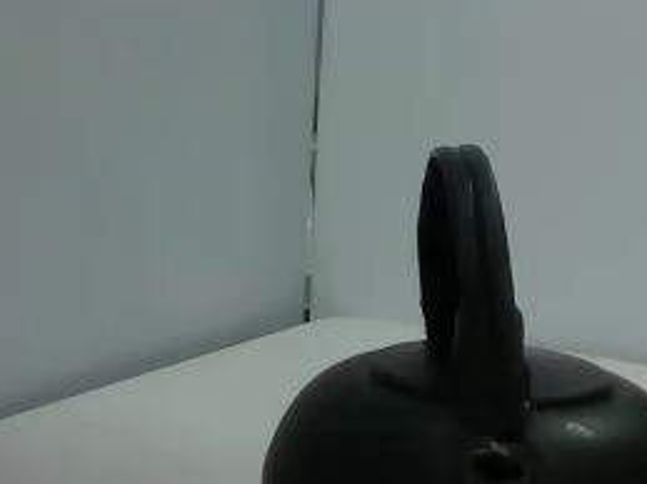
the handle at pixel <465, 268> z distance from camera: 44.0 centimeters
camera-to-point at <151, 143> distance: 79.2 centimeters
viewer distance to the point at <138, 285>: 80.1 centimeters
estimated depth of the point at <223, 148>: 85.5 centimeters
estimated 3D distance, the handle at pixel <465, 268> to the point at <151, 143>: 37.9 centimeters
the point at <543, 385> range from camera: 45.5 centimeters
